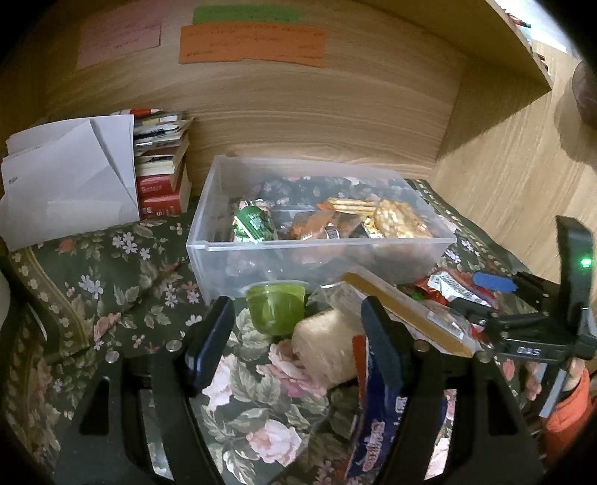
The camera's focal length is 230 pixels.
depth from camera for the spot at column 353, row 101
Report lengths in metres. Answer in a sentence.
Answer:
Its depth is about 0.320 meters.
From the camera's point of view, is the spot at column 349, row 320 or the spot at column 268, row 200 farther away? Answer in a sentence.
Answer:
The spot at column 268, row 200 is further away.
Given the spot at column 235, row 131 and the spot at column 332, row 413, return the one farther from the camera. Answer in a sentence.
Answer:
The spot at column 235, row 131 is the farther one.
